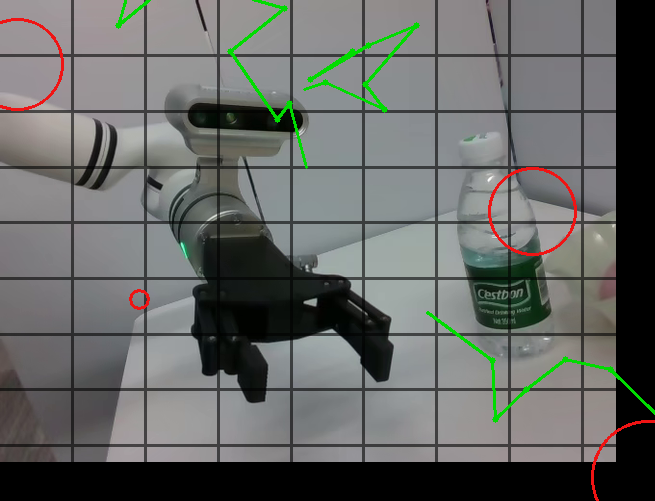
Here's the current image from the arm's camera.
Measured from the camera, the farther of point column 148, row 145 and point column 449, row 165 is point column 449, row 165.
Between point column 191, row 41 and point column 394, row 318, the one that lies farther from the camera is point column 191, row 41.
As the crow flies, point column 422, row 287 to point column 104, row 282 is forty-five centimetres.
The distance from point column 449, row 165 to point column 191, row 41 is forty-two centimetres.
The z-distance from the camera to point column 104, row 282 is eighty-three centimetres.
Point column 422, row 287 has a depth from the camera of sixty-six centimetres.
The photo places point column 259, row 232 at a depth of forty-one centimetres.
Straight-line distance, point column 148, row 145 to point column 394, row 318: thirty centimetres.
